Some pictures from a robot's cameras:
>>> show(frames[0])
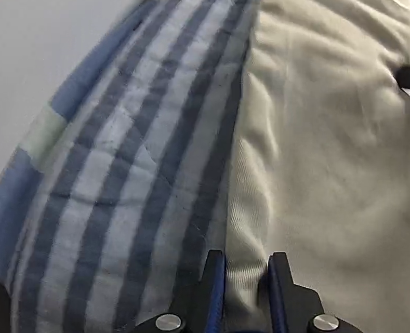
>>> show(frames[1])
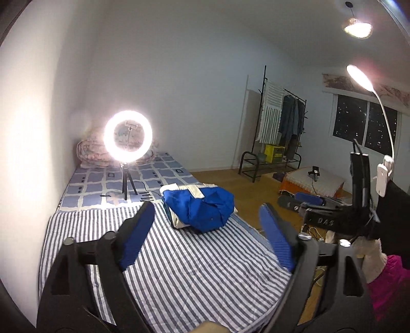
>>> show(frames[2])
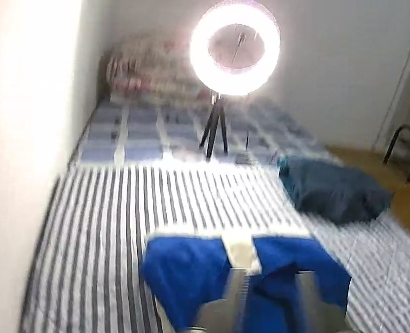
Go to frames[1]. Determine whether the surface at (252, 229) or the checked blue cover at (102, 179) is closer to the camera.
The surface at (252, 229) is closest.
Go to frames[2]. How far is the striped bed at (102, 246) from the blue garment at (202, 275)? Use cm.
~22.2 centimeters
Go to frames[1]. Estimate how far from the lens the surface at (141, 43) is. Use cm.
Estimated at 127.6 centimeters.
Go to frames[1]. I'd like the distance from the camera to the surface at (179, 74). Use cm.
Roughly 165.6 centimeters from the viewpoint.
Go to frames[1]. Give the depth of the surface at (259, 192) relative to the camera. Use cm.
About 188.4 centimeters.
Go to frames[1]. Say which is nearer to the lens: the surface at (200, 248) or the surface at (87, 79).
The nearer one is the surface at (200, 248).
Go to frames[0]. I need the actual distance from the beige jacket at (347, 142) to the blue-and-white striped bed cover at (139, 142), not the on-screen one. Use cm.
About 11.5 centimeters apart.
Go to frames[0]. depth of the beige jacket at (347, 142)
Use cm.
Its depth is about 17.0 centimeters.
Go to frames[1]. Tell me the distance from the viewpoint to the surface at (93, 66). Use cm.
That's 109.1 centimeters.
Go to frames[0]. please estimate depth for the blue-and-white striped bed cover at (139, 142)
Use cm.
The camera is 15.9 centimeters from the blue-and-white striped bed cover at (139, 142).
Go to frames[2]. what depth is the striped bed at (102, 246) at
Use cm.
Its depth is about 54.7 centimeters.
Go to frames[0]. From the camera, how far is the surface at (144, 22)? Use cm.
20.2 centimeters or so.
